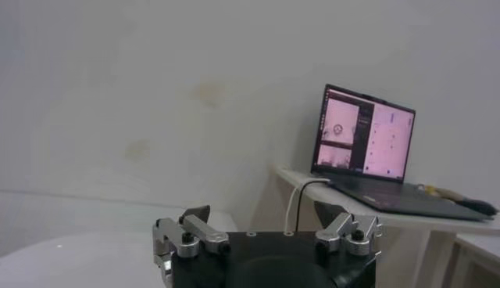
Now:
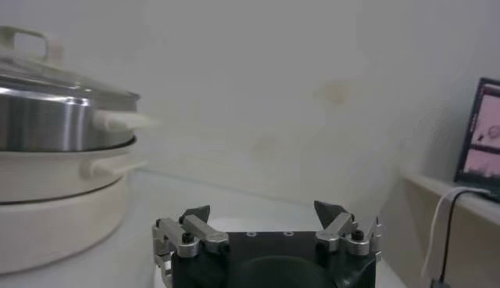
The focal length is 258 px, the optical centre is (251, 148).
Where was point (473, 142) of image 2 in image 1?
[323, 138]
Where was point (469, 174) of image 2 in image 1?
[322, 166]
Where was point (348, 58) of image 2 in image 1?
[219, 60]
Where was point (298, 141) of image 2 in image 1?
[173, 142]
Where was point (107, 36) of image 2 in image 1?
out of view
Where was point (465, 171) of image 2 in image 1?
[318, 163]
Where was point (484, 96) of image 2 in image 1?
[329, 100]
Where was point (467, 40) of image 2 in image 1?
[319, 51]
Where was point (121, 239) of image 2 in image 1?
out of view
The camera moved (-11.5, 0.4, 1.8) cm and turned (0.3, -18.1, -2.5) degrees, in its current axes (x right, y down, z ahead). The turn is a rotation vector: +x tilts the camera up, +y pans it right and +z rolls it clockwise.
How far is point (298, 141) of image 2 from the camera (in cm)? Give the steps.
Same point in image 1: (173, 142)
Lens distortion: small
With the camera's turn undone = (173, 142) rotated by (-0.3, 18.1, 2.5) degrees = (257, 142)
Disparity in x = 257 - 298 = -41 px
Pixels from centre = 257 - 251 = 6 px
Depth = (focal length × move right - pixels from centre × move ahead) / disparity = (258 × (-11.5) - 6 × 1.8) / (-41) = (-2967 - 10.8) / (-41) = -2977.8 / (-41) = 72.6 cm
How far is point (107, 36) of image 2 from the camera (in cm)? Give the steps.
Same point in image 1: out of view, so can't triangulate
Depth by eye ≈ 67.9 cm
